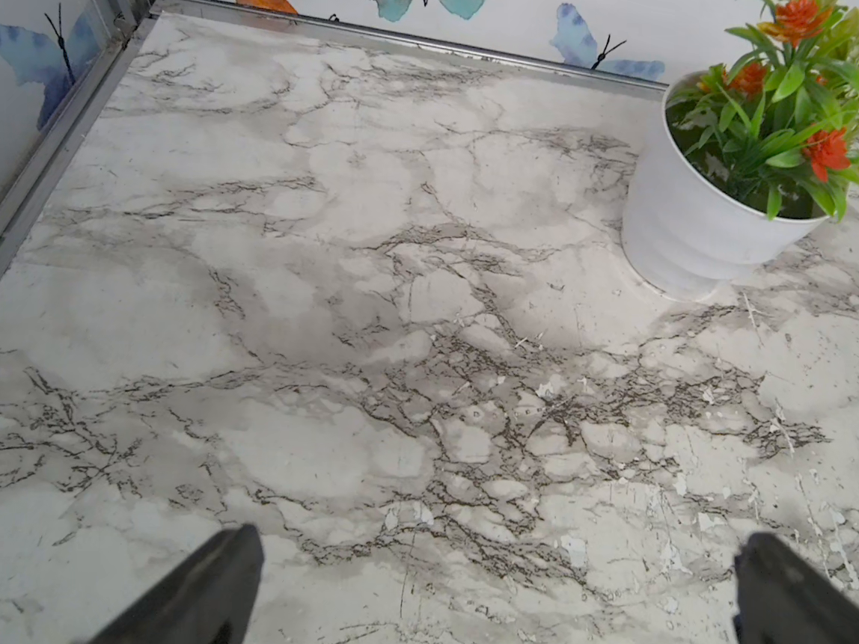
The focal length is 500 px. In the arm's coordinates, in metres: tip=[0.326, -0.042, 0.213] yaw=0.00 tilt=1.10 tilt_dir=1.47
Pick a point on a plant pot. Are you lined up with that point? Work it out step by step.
Plant pot: at (699, 229)
Where the gripper would land if it went straight down: (412, 614)
Gap right in the image ≈ 0.156 m
Gap up in the image ≈ 0.186 m
Image right, in the arm's axes = (cos(yaw), sin(yaw)) = (cos(0.00), sin(0.00)) = (1.000, 0.000)
Image up, in the arm's axes = (-sin(yaw), cos(yaw)) = (0.000, 1.000)
Move = gap right × image right + gap up × image up = 0.156 × (1.000, 0.000) + 0.186 × (0.000, 1.000) = (0.156, 0.186) m
Target = tip + move = (0.326, -0.042) + (0.156, 0.186) = (0.482, 0.144) m
Distance to move = √(0.156² + 0.186²) = 0.243 m
Lined up (within 0.02 m)? 0.243 ≥ 0.02, so no
